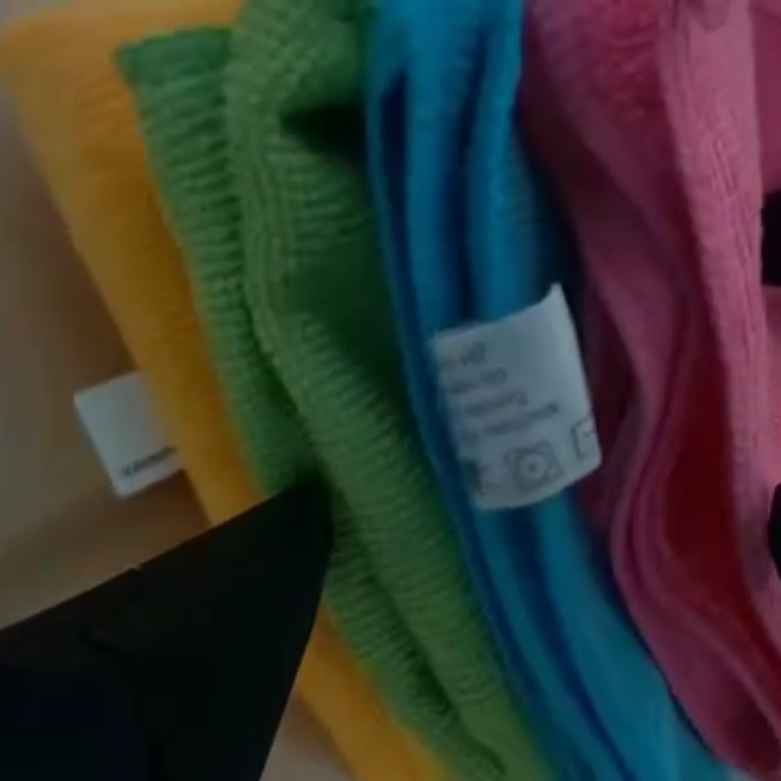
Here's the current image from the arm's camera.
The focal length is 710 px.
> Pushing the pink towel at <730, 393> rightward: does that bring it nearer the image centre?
No
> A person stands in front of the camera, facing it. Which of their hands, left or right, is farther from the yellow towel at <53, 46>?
Left
